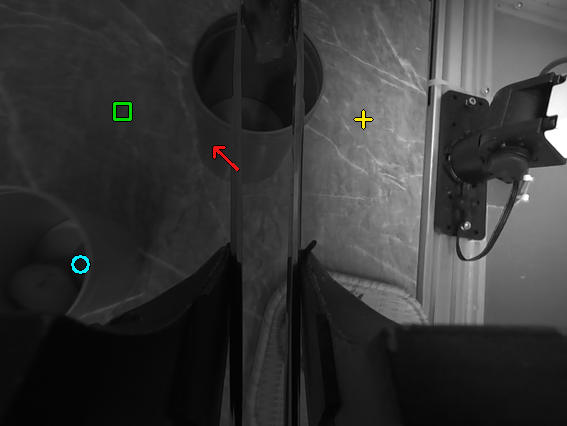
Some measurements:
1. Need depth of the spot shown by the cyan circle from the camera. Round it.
About 32 cm
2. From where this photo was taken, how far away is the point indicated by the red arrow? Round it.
About 32 cm
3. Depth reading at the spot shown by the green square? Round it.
About 39 cm
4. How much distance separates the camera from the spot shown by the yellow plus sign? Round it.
About 45 cm
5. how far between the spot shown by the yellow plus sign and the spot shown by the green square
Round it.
About 29 cm
